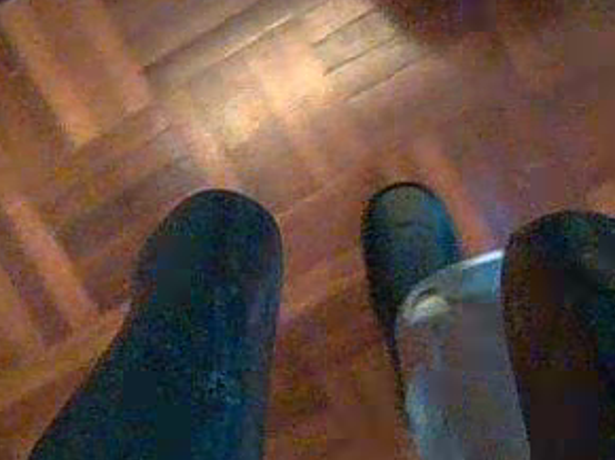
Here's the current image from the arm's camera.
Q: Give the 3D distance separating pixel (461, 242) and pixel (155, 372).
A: 57.7 cm
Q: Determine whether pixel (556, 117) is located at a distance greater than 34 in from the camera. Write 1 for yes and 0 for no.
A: 0
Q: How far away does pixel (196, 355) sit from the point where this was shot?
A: 6.8 cm
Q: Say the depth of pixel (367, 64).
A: 62.5 cm
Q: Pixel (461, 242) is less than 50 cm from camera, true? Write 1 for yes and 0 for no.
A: 0
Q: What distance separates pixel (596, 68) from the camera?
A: 61.2 cm
